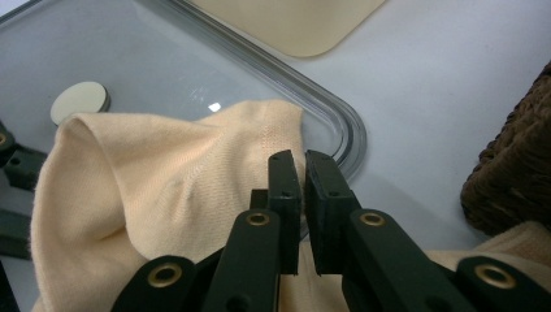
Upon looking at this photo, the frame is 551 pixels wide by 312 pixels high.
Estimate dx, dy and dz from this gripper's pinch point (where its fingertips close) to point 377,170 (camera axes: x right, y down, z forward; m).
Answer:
(0.039, 0.000, 0.019)

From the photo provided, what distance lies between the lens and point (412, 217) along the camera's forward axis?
0.389ft

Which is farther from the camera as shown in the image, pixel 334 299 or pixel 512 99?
pixel 512 99

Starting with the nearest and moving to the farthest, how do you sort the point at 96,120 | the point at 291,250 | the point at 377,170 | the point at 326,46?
1. the point at 291,250
2. the point at 96,120
3. the point at 377,170
4. the point at 326,46

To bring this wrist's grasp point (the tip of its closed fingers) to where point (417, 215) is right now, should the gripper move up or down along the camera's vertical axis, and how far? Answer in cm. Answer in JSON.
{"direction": "down", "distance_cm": 1.8}

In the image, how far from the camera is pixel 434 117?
5.57 inches

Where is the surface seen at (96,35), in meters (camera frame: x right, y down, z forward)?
(-0.136, -0.092, 0.214)

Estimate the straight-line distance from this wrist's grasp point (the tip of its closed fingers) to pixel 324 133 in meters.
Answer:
0.04

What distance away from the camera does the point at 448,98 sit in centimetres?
14.6

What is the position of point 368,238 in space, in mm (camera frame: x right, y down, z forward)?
(20, 18, 61)

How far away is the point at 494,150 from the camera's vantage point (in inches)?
4.50

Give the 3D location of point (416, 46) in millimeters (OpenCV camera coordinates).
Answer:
(85, -66, 168)

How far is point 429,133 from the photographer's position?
0.452 feet

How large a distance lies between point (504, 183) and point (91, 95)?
21.1cm

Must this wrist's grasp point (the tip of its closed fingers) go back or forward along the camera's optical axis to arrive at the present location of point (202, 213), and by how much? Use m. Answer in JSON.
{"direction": "back", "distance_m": 0.018}

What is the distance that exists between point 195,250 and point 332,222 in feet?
0.15

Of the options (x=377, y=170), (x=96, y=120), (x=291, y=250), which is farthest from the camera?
(x=377, y=170)

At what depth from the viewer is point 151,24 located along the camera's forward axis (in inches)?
8.36

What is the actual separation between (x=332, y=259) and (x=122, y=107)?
15.6 cm

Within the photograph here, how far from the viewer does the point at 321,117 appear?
0.15m

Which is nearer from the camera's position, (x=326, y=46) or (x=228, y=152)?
(x=228, y=152)

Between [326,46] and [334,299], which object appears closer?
[334,299]

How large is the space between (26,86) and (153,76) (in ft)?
0.31

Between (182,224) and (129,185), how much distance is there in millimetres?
25

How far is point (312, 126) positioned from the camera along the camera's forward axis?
14.7 centimetres

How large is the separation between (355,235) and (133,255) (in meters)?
0.07

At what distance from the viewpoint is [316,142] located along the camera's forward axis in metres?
0.14
